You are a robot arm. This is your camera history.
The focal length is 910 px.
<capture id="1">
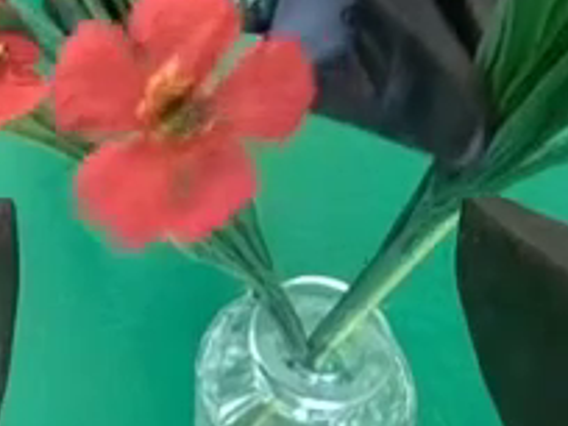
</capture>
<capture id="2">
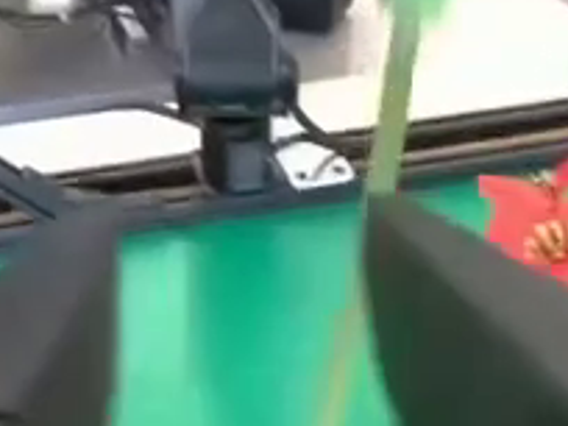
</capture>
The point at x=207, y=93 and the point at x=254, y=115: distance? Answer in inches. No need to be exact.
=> 2 in.
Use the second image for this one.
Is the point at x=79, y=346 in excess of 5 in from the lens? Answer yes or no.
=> No.
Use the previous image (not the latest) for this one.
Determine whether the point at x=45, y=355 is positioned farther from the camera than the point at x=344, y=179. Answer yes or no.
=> No.
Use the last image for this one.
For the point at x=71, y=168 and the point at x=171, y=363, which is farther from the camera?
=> The point at x=71, y=168.
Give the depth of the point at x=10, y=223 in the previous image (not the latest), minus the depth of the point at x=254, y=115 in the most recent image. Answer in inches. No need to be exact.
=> -24 in.
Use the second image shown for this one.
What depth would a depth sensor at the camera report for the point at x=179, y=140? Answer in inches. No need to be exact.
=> 31 in.
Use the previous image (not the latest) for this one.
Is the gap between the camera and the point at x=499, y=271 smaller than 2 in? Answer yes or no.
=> No.
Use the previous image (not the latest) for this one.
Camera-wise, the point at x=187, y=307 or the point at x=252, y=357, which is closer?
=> The point at x=252, y=357.
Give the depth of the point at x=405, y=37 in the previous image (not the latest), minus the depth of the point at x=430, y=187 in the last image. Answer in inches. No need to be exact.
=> -22 in.
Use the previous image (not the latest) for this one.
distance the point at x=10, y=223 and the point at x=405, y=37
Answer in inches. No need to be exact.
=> 6 in.
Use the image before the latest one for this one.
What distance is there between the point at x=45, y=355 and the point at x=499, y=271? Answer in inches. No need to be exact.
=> 13 in.
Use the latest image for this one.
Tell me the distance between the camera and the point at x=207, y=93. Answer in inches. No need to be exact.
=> 26 in.
